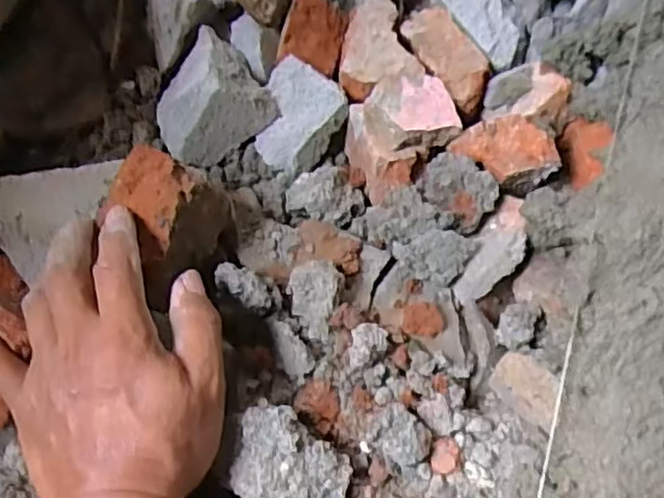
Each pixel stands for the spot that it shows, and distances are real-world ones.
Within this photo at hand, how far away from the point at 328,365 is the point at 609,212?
0.167m

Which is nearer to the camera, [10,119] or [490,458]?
[490,458]

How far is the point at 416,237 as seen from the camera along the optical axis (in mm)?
363

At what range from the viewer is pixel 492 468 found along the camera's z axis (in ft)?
1.085

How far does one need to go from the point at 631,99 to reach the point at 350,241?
0.580 feet

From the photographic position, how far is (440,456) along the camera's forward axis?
335mm

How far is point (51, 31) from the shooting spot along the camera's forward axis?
1.405 feet

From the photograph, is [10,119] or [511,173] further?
[10,119]

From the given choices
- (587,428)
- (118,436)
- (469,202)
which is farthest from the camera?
(469,202)

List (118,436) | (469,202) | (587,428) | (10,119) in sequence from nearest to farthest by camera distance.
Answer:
(118,436) → (587,428) → (469,202) → (10,119)

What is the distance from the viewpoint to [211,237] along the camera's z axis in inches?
14.18

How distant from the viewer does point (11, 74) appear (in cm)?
42.0

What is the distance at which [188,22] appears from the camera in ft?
1.352

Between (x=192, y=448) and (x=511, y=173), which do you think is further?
(x=511, y=173)

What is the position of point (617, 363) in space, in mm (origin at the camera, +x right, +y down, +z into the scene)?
(140, 56, 316)

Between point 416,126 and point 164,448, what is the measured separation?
22.0cm

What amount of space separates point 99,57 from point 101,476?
0.912 ft

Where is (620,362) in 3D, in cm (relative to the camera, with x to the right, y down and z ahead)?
(14.2, 5.6, 31.6)

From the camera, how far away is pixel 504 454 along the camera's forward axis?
333mm

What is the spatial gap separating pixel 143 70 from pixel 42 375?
0.229m

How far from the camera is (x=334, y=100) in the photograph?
0.398 metres

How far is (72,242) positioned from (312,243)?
0.133 m

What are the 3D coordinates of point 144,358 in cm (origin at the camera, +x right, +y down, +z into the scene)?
(-8.2, 4.8, 28.0)
